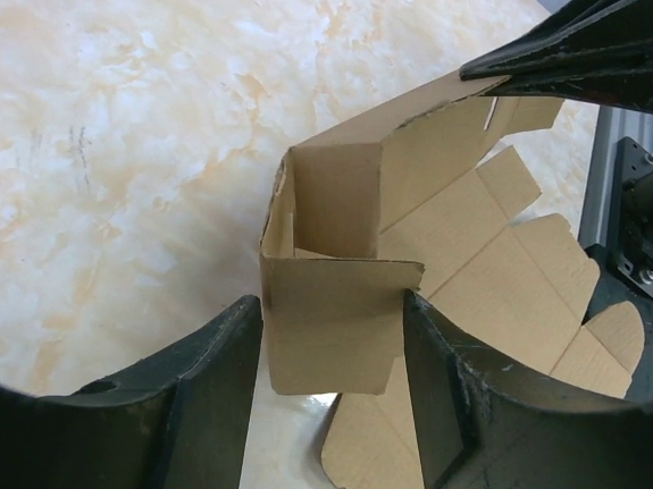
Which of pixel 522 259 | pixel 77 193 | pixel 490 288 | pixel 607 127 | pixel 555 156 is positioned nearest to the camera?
pixel 77 193

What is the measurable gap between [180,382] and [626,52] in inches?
6.48

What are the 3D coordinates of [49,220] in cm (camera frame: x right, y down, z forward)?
(-12.5, -1.1, 19.9)

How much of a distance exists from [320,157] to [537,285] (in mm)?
239

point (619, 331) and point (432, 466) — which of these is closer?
point (432, 466)

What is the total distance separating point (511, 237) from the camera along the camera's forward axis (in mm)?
332

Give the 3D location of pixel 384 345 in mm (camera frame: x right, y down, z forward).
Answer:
(21, 37, 163)

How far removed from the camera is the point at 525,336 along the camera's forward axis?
0.30 m

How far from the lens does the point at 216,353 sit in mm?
94

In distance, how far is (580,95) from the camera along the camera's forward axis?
0.524ft

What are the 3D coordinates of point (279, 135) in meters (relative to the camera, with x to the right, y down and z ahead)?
(-0.029, -0.068, 0.279)

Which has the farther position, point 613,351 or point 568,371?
point 613,351

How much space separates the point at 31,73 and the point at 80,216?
84 millimetres

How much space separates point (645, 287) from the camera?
0.37 m

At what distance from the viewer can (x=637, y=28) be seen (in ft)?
0.45

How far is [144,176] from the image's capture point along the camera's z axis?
22.8 centimetres

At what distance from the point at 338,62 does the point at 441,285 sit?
0.18 meters

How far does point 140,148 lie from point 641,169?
0.48 meters

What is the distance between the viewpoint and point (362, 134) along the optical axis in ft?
0.51

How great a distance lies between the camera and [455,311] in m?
0.28

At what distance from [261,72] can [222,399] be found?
0.813 feet

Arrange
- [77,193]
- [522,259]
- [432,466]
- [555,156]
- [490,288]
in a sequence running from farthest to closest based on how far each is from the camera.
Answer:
[555,156]
[522,259]
[490,288]
[77,193]
[432,466]
